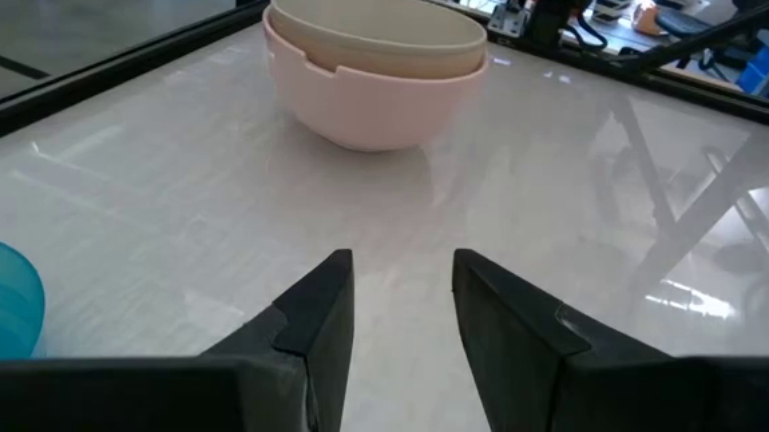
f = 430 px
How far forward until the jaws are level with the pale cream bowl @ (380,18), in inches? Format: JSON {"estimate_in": 13.2}
